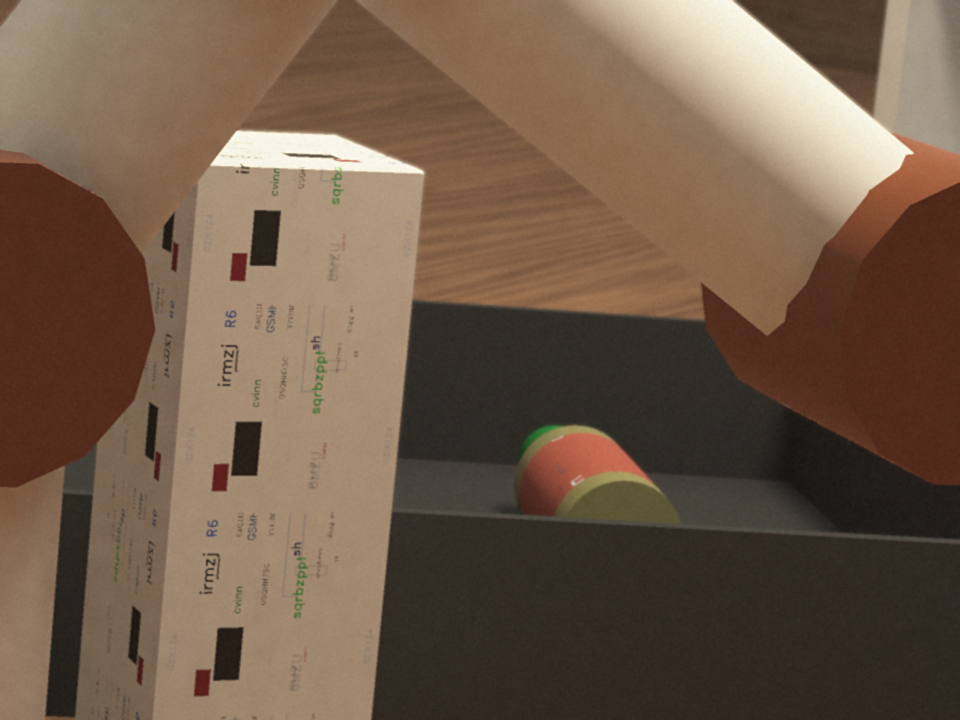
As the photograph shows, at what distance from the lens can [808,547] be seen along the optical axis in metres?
1.11

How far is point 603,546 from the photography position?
43.25 inches

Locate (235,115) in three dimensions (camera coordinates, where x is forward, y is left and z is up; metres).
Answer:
(0.838, 0.062, 0.062)

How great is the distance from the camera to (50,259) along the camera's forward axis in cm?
80.5

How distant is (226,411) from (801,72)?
0.20m

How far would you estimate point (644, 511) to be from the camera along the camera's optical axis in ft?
4.18

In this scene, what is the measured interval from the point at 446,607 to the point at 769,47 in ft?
0.98

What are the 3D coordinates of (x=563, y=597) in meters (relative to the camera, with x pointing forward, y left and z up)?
(1.100, -0.028, -0.079)

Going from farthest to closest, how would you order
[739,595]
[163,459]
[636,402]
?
[636,402] → [739,595] → [163,459]

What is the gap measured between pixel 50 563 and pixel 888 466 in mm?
597

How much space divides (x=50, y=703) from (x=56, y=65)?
12.63 inches

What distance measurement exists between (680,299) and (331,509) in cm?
104.9

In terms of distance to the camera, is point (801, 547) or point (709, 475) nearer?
point (801, 547)

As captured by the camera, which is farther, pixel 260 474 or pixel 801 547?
pixel 801 547

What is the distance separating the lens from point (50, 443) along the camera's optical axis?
0.81m

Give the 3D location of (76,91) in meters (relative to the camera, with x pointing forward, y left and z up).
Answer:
(0.815, 0.099, 0.066)

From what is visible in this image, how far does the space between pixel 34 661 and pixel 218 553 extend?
0.12m

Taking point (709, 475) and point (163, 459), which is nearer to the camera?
point (163, 459)

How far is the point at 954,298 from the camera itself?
84.5cm

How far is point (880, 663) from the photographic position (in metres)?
1.12

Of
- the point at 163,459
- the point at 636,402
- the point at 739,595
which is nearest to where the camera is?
the point at 163,459

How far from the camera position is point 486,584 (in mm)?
1094

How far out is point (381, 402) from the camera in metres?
0.98
